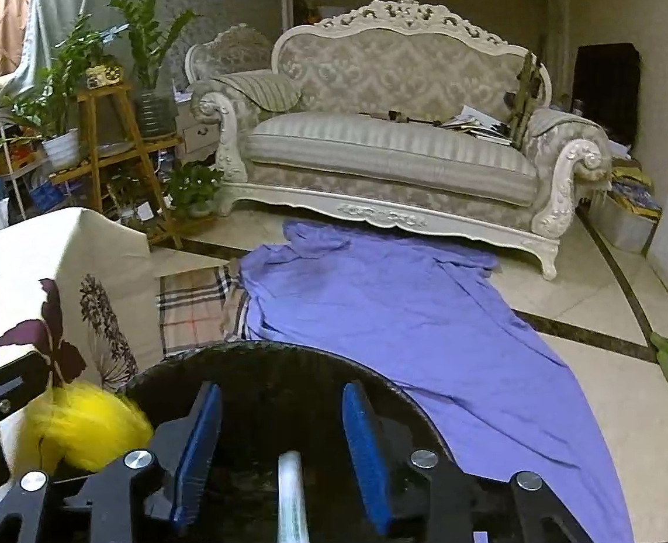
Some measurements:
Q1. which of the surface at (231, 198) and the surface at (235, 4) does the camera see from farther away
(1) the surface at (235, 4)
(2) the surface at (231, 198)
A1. 1

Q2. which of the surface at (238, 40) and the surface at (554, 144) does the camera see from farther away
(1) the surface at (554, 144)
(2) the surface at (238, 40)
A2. 2

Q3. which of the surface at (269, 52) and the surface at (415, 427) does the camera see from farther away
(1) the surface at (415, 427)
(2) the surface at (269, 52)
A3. 2

